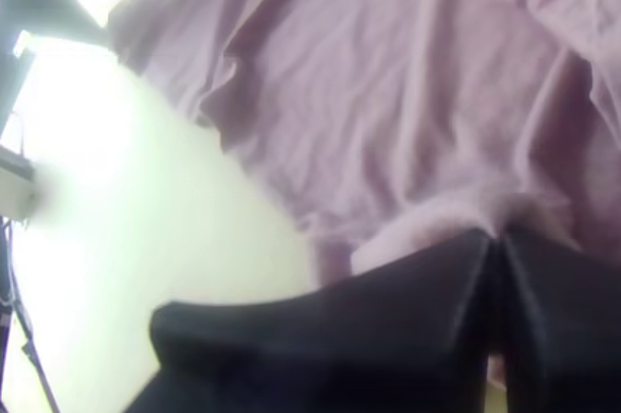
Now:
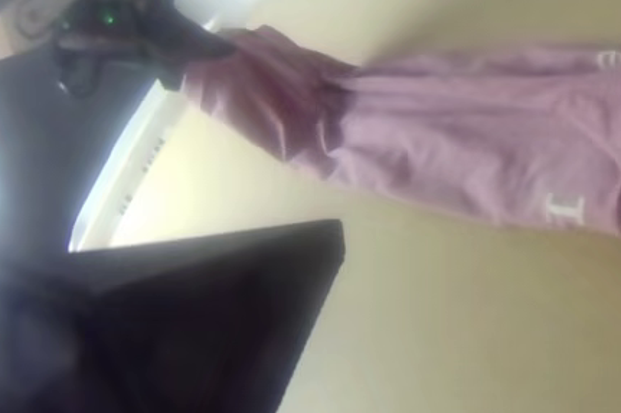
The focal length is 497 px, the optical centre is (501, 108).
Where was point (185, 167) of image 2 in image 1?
out of view
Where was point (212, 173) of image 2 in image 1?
out of view
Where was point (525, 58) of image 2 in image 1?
out of view
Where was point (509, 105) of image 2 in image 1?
out of view
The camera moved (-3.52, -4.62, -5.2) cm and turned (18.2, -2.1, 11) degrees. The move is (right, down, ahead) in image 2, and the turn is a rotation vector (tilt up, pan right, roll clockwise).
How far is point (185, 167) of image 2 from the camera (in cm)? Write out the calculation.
Match in image 1: out of view, so can't triangulate
Estimated depth ~ 59.4 cm
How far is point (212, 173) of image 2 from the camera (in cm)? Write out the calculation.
Match in image 1: out of view, so can't triangulate
Estimated depth ~ 54.2 cm
